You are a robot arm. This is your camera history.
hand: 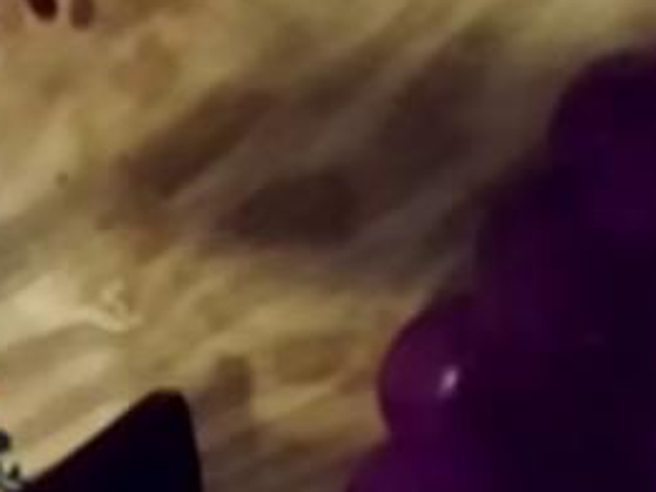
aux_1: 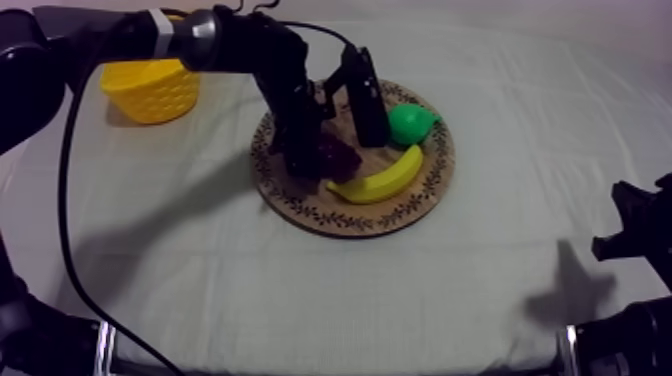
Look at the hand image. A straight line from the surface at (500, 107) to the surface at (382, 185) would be 2.4 centimeters long.
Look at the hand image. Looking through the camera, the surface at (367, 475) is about 12.0 centimeters away.
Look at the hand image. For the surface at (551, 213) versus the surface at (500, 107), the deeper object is the surface at (500, 107).
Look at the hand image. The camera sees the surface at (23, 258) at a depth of 18.6 centimeters.
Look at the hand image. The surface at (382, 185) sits 15.9 centimeters from the camera.
